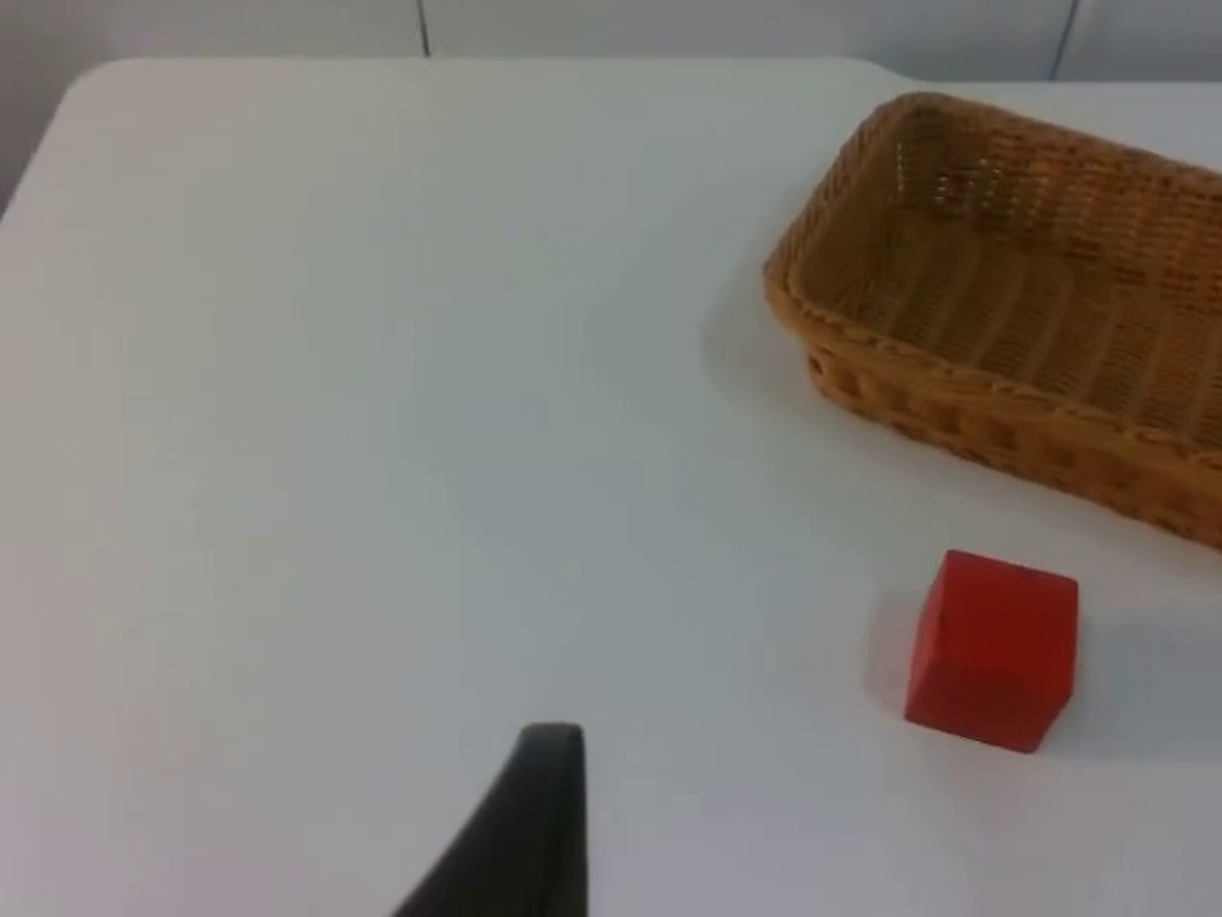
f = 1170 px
Is the claim 'the red cube near (x=990, y=646) is not on the left side of the photo' correct?

Yes

To tow the basket near (x=993, y=394) toward the nearer side edge of the picture, do you pull it right?

Yes

Which side of the red cube near (x=990, y=646) do I nudge, left or right, so it ends up farther from the middle of the image?

Left

